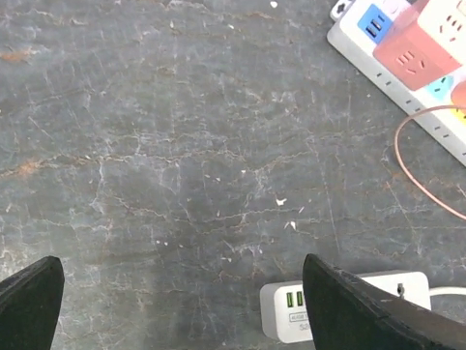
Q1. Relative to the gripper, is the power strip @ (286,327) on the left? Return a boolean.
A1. False

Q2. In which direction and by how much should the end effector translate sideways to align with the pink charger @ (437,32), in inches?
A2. Should be 8.6 inches to the right.

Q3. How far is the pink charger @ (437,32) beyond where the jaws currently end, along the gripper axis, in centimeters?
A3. 26.3 centimeters along the approach axis.

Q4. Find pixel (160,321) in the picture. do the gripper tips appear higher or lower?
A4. The gripper tips are higher in the picture.

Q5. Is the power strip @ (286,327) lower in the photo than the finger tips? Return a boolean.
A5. True.

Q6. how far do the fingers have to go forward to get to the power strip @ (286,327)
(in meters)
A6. I'd say 0.072 meters.

